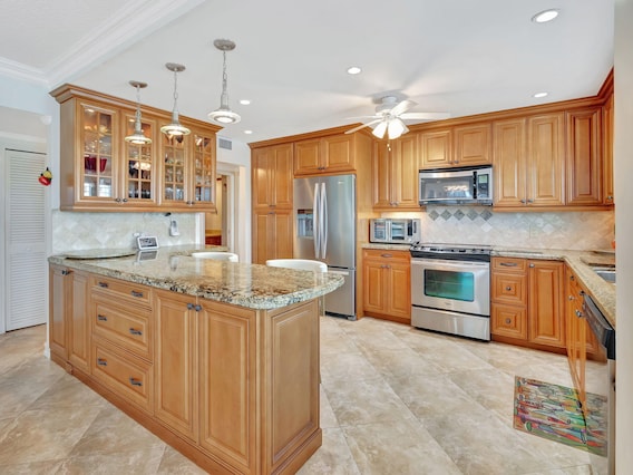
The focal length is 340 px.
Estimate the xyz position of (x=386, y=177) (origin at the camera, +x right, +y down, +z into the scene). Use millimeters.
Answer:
(905, -780, 4552)

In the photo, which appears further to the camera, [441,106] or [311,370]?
[441,106]

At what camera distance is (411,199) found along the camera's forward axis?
4368 mm

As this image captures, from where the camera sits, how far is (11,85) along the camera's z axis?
2.75 metres

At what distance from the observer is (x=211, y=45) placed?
2.27 meters

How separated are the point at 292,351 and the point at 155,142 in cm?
284

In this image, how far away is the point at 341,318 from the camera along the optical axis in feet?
14.5

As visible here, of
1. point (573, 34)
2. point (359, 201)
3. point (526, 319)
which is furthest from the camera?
point (359, 201)

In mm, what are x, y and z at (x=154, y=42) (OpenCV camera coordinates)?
(-1067, -1277, 2223)

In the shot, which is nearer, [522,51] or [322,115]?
[522,51]

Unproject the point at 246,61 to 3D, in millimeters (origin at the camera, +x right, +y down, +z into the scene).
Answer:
(-519, -1300, 2534)

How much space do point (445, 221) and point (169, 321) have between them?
142 inches

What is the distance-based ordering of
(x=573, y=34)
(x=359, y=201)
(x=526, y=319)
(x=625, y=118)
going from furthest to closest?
(x=359, y=201) > (x=526, y=319) > (x=573, y=34) > (x=625, y=118)

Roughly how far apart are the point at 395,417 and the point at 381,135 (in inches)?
101

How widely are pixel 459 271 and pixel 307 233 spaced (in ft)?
6.31

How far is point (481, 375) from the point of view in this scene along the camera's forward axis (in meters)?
2.86

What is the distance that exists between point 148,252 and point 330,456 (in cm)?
248

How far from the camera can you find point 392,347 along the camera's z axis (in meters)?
3.45

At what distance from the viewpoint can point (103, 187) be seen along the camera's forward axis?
3094mm

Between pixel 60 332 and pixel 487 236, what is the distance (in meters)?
4.48

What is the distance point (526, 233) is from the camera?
13.0 feet

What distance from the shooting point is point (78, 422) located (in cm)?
208
